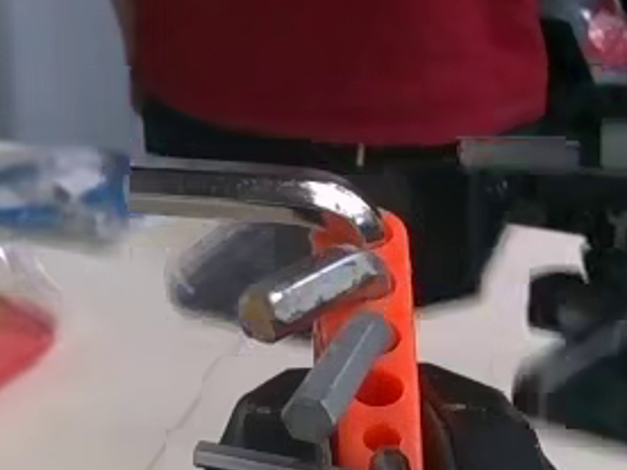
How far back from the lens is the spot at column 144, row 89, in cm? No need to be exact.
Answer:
Approx. 88 cm
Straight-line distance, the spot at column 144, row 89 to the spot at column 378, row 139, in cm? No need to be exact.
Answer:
Approx. 23 cm
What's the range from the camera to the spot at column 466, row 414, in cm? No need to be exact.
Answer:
Approx. 8 cm
